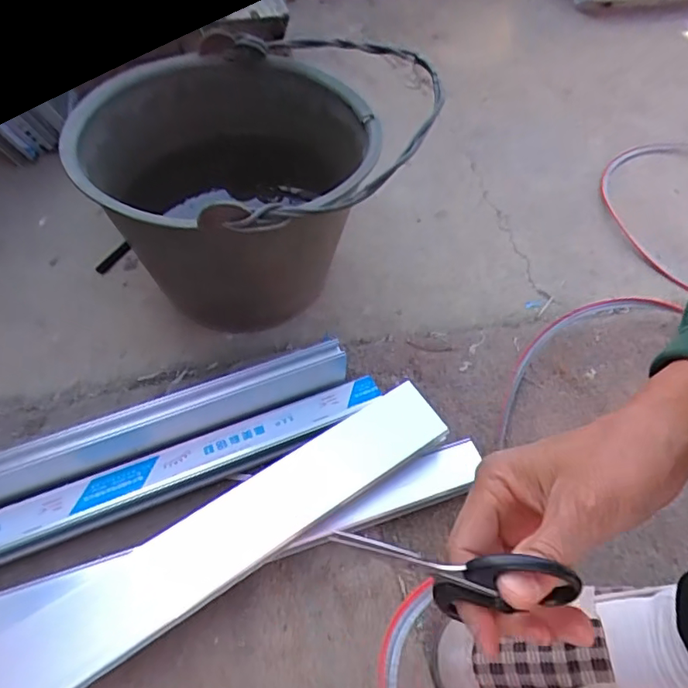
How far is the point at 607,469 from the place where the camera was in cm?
26.0

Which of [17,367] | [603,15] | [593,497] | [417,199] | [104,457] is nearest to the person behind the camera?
[593,497]

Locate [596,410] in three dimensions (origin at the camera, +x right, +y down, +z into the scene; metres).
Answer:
(0.280, 0.073, 0.609)

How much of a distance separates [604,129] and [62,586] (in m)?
0.994

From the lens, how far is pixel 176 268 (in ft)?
1.948

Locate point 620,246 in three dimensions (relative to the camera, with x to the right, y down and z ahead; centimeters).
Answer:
(39.7, -14.0, 79.0)

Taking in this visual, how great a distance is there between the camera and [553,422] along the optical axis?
0.600 meters

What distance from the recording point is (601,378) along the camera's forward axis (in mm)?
636

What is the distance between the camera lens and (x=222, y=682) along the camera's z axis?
432 millimetres

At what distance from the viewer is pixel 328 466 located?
0.799 metres

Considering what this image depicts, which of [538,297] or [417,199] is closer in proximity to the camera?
[538,297]

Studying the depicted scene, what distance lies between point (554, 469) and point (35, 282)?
0.667 m

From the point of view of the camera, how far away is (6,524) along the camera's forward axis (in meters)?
0.472

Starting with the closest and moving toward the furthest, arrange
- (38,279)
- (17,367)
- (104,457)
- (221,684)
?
(221,684)
(104,457)
(17,367)
(38,279)

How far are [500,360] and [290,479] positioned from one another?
13.57 inches

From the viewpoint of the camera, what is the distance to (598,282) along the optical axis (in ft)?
2.407

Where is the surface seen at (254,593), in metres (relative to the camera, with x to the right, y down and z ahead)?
(-0.077, 0.216, 0.474)

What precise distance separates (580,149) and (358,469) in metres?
0.627

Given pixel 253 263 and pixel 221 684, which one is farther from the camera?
pixel 253 263

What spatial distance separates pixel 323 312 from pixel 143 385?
0.762ft

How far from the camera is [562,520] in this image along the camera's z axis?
25.2 centimetres

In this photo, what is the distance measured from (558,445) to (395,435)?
1.791 ft
